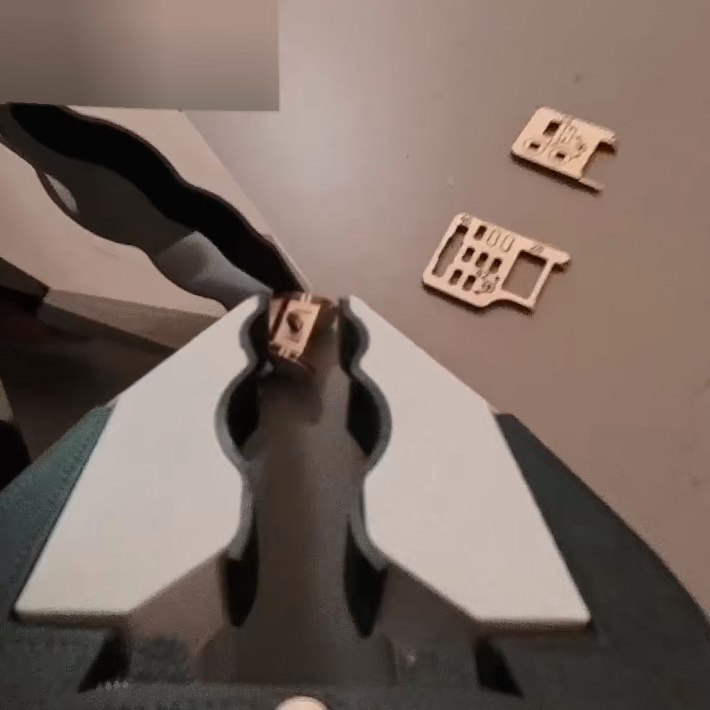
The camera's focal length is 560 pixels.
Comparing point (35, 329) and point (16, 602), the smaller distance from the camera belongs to point (16, 602).
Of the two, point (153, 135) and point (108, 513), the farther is point (153, 135).
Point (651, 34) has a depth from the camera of 21.2 cm.
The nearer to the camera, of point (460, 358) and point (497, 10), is point (460, 358).
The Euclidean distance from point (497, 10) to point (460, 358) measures 14.6 cm.
